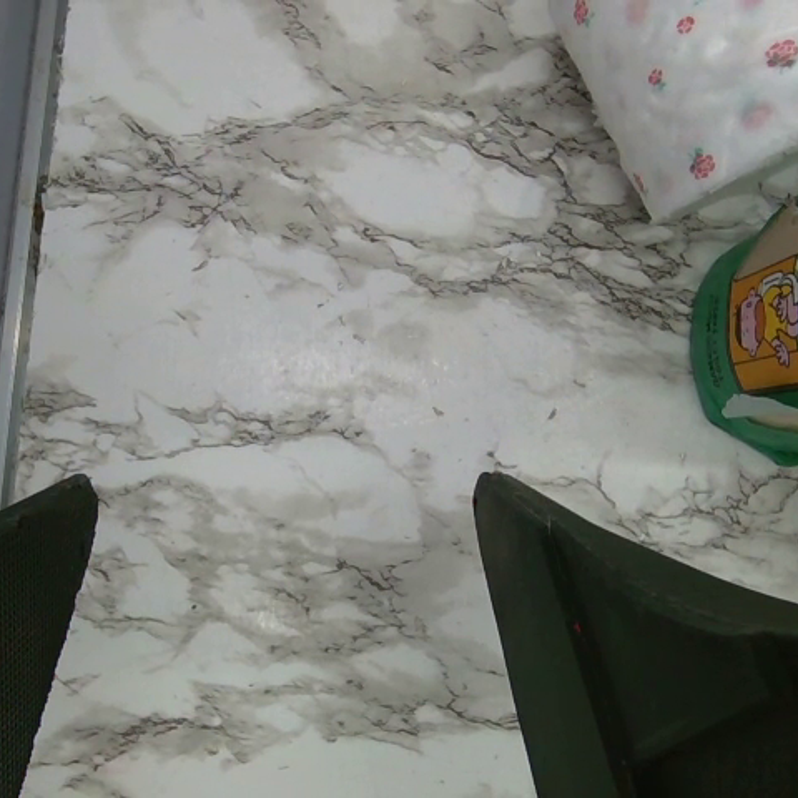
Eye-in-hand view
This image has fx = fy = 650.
Moving straight along its axis, the tool tip reaches the level of the green snack bag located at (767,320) after 10.1 centimetres.
The sideways correction needed to align the end effector with the green snack bag is 18.0 centimetres to the right.
